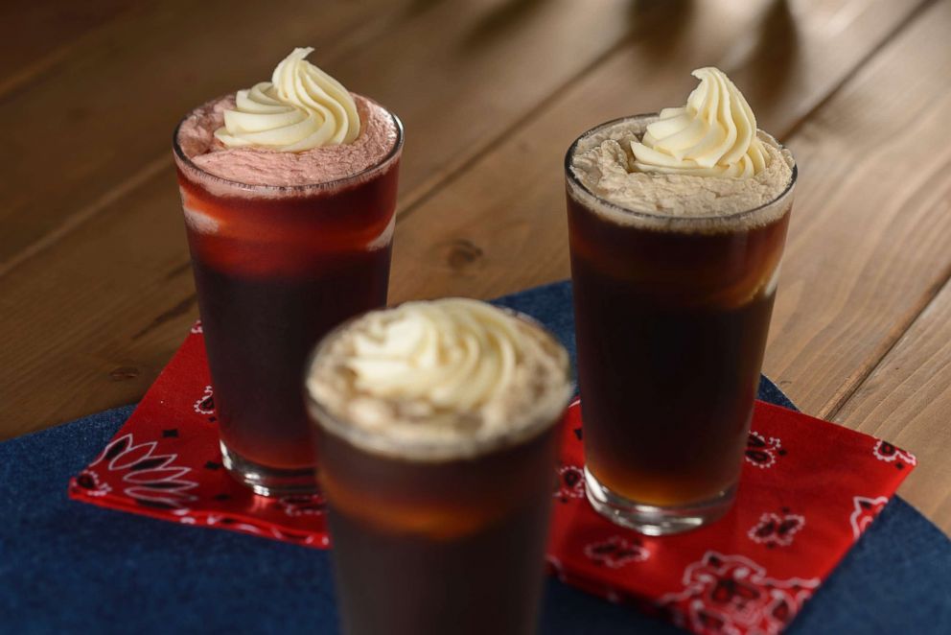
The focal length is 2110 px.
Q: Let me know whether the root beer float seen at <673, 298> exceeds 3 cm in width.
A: Yes.
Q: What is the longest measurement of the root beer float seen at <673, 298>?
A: 17.7 cm.
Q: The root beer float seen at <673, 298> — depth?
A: 79.1 cm.
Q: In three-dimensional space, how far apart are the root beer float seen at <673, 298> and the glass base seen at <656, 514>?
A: 9.8 cm.
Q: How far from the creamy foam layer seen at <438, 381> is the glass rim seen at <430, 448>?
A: 2.7 cm.
